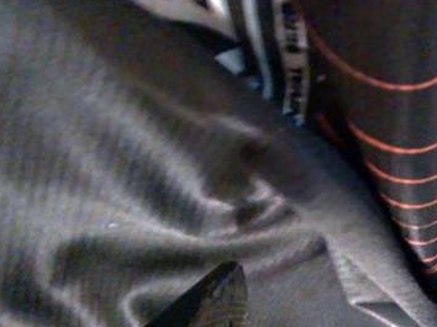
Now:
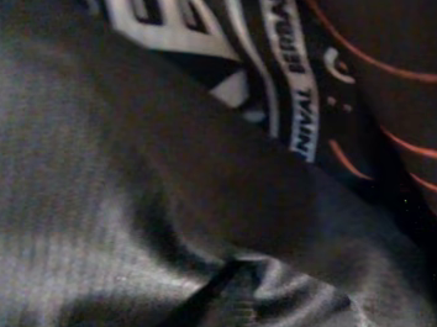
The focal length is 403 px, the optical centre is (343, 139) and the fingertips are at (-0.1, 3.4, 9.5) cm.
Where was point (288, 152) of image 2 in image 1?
[280, 115]
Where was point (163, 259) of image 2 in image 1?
[156, 210]
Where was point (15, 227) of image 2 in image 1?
[13, 178]
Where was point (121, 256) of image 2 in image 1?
[115, 205]
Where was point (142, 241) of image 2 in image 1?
[137, 192]
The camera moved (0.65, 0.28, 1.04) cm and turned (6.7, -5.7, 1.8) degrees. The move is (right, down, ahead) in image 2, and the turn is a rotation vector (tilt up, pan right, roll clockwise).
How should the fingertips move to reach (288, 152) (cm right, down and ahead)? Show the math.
In image 1: (280, 115)
Lens distortion: small
Corrected for the turn = (280, 115) rotated by (-6.7, 5.7, -1.8) degrees = (321, 164)
Disparity in x = 321 - 288 = 33 px
Pixels from centre = 321 - 343 = -22 px
Depth = (focal length * move right - pixels from centre * move ahead) / disparity = (403 * 0.65 - (-22) * 1.04) / 33 = (261.95 - (-22.88)) / 33 = 284.83 / 33 = 8.6 cm
Right of the camera = (x - centre x) * depth / focal length = (288 - 343) * 8.6 / 403 = -1.2 cm
Down from the camera = (y - centre y) * depth / focal length = (152 - 139) * 8.6 / 403 = 0.3 cm
From the fingertips = (right, down, depth) - fingertips = (-1.2, 0.3, 8.6) - (-0.1, 3.4, 9.5) = (-1.1, -3.1, -0.9) cm
Would the fingertips close on that exact spot? no
